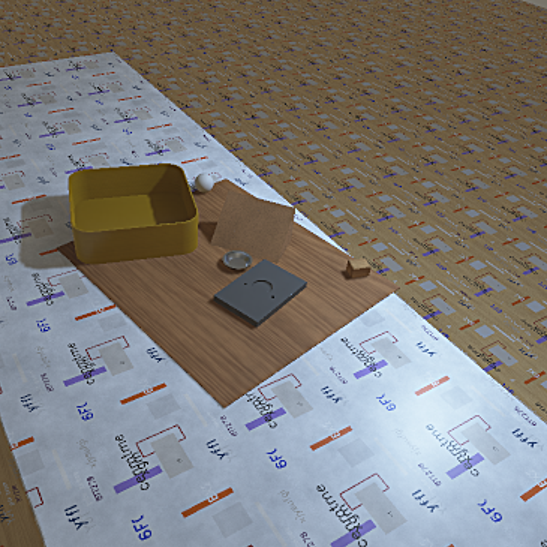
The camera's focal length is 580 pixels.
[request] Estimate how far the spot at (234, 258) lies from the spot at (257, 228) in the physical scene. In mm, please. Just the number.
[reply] 72
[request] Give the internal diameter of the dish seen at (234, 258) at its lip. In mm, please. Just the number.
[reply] 46
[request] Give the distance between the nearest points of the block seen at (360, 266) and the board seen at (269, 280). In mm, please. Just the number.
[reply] 88
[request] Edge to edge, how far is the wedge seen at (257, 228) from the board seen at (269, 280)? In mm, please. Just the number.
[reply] 11
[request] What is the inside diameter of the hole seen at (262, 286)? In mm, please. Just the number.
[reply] 35
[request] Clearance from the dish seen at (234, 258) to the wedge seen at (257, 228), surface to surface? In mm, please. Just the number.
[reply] 11
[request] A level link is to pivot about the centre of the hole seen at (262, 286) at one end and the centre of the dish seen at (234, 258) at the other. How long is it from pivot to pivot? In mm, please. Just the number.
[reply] 84
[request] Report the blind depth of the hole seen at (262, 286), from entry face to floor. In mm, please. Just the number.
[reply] 3
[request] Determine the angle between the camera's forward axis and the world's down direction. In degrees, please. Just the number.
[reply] 51
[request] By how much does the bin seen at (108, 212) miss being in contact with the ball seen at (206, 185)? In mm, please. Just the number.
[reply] 33
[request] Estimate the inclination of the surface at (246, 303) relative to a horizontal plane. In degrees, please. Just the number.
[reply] 1
